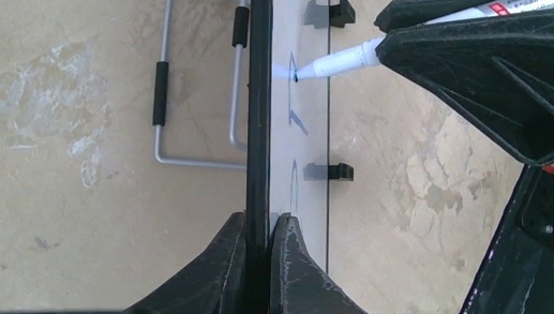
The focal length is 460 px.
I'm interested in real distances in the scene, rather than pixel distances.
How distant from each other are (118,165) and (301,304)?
31.8 centimetres

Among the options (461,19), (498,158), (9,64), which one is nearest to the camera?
(461,19)

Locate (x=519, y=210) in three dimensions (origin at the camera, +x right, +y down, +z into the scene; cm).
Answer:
(26.8, 5.9, 50.1)

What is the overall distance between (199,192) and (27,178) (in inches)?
5.11

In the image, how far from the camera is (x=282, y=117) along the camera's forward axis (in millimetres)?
137

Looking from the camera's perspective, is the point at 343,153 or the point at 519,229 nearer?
the point at 343,153

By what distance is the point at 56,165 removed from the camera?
35.4 cm

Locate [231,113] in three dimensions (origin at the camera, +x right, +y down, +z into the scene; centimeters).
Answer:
(-3.9, -3.8, 39.9)

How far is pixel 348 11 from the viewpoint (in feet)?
1.403

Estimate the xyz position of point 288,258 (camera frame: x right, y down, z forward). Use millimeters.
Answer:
(3, 23, 103)

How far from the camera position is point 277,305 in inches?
3.10

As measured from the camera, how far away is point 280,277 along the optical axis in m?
0.093

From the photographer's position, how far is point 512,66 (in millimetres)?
152

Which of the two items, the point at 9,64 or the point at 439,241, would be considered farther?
the point at 439,241

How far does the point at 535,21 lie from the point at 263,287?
0.380ft

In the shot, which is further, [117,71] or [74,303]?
[117,71]

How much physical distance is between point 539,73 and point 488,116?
0.025m

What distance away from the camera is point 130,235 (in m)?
0.367

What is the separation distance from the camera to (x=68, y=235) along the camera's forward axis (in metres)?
0.353

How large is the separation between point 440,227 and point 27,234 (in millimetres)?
375

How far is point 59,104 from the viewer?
1.174ft

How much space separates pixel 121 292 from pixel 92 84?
0.165 metres

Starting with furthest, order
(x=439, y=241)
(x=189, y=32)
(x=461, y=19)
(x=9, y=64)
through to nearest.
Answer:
(x=439, y=241) > (x=189, y=32) > (x=9, y=64) > (x=461, y=19)
